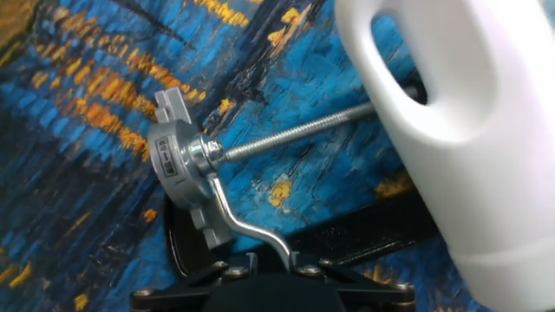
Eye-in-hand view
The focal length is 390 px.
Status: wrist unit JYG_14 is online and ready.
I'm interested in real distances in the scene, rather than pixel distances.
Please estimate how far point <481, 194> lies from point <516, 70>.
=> 79 mm
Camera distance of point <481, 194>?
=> 250 mm
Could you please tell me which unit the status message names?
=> The status message names unit JYG_14.
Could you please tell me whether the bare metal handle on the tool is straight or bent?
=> It is bent.
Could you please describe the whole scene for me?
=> A grey metal clamp-like tool with a threaded rod and a bent metal handle lies on a blue surface with yellow and dark brushstroke patterns. A white plastic container with a built-in handle is on the right, and a black bar runs beneath the tool. Part of a dark gripper with screws shows at the bottom edge.
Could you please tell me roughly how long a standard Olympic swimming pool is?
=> About 50 metres.
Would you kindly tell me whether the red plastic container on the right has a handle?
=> It does have a handle, but the container is white rather than red.
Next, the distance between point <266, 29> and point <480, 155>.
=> 226 mm
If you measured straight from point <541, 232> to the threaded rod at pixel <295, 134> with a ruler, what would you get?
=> 190 mm
